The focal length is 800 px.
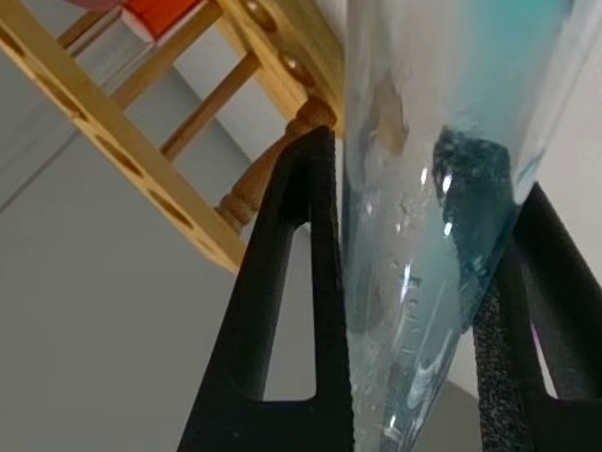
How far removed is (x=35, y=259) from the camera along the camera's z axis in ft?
1.674

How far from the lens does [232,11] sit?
0.312 meters

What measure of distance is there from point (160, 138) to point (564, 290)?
46.1cm

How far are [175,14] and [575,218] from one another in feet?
0.515

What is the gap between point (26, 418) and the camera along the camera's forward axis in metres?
0.542

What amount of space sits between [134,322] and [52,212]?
10.5 centimetres

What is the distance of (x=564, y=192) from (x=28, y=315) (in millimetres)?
371

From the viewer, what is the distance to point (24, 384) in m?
0.533

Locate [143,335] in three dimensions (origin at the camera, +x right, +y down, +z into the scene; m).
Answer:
(-0.111, 0.077, 0.576)

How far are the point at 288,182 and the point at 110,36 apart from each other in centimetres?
40.0

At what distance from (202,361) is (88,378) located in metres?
0.090

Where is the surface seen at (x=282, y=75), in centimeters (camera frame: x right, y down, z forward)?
(-0.7, -6.3, 33.0)

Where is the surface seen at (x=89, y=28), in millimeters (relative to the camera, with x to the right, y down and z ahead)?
(-73, -68, 274)

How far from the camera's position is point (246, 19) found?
1.008ft

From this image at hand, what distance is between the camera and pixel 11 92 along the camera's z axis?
0.468 metres

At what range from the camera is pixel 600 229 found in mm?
273

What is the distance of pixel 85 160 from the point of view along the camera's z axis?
0.510 m

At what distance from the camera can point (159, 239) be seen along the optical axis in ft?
1.838
